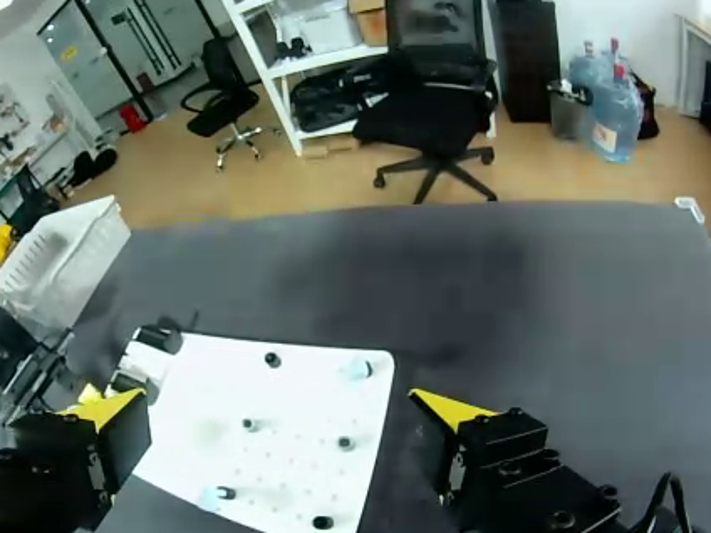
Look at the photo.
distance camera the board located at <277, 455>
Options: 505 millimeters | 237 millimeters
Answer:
237 millimeters
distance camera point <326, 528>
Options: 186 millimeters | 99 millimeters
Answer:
186 millimeters
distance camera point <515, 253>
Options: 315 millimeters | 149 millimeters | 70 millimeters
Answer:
315 millimeters
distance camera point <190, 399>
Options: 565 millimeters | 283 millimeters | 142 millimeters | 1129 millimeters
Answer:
283 millimeters
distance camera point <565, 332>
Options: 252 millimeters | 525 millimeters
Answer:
252 millimeters
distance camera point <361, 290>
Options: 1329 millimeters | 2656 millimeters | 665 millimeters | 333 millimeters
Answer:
333 millimeters
